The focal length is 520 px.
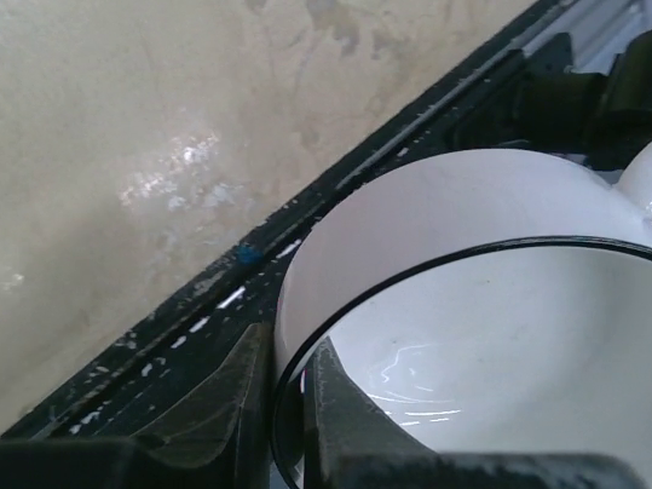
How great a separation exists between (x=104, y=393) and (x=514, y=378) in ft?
0.610

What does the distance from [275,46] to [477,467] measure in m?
0.275

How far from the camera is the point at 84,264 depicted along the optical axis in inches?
9.03

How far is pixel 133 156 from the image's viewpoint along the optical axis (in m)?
0.235

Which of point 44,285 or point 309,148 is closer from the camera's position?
point 44,285

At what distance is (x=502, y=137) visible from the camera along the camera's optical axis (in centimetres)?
42.3

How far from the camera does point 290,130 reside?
0.970 feet

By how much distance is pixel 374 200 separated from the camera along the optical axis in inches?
4.95

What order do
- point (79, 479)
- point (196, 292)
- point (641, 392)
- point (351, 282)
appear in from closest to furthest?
point (79, 479), point (351, 282), point (641, 392), point (196, 292)

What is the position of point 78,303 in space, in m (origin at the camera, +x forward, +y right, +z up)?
(0.230, -0.111, -0.026)

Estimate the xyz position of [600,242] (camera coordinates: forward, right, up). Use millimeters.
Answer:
(103, 54, 0)

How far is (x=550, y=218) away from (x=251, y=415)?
0.227 feet

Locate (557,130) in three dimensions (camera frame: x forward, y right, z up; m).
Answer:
(0.398, 0.175, 0.087)

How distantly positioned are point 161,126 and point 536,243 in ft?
0.627

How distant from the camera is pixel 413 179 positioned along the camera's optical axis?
0.407 ft

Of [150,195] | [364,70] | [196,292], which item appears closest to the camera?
[150,195]

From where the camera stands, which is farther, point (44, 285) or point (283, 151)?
point (283, 151)

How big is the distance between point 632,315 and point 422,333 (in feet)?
0.193

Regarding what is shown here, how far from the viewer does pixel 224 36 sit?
0.840ft

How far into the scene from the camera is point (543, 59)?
45.9 centimetres

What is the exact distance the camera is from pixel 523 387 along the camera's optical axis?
166 mm

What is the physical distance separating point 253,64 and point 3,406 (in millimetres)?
197

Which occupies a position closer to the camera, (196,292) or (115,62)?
(115,62)
